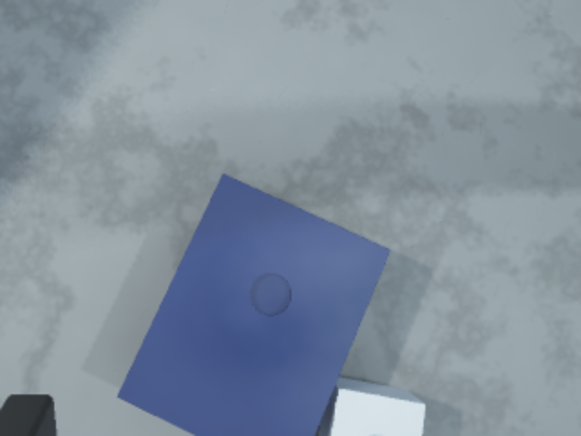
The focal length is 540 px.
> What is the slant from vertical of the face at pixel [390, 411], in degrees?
90
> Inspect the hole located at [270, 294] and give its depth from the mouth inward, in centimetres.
0.5
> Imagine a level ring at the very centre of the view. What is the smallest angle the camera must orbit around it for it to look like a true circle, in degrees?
8
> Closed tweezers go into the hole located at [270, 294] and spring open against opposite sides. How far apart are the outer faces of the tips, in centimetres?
2.9
